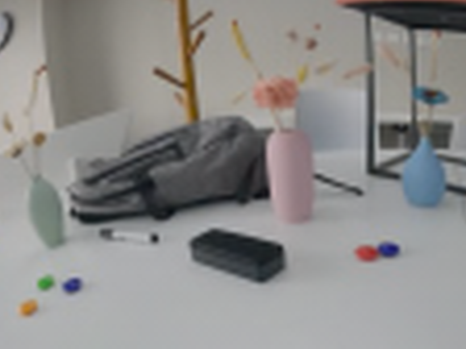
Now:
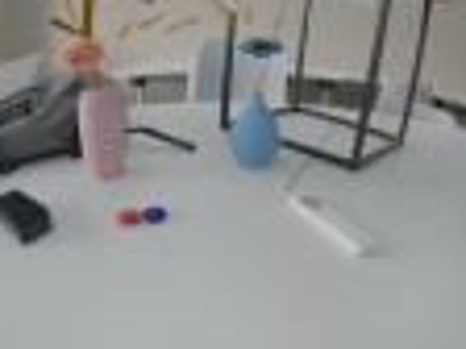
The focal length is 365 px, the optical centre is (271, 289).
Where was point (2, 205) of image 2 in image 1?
[212, 244]
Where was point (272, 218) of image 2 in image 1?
out of view
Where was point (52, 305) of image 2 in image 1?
[349, 334]
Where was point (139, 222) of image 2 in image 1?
[377, 256]
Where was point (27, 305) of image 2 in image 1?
[317, 337]
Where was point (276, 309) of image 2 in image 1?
out of view
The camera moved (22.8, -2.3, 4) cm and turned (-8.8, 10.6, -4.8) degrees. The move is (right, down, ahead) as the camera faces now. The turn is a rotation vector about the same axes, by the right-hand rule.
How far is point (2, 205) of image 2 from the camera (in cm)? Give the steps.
Match in image 1: (212, 244)
Lens distortion: too large to triangulate
Depth by eye ≈ 40.5 cm
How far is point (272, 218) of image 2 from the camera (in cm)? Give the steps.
Match in image 1: out of view, so can't triangulate
Depth by eye ≈ 48.5 cm
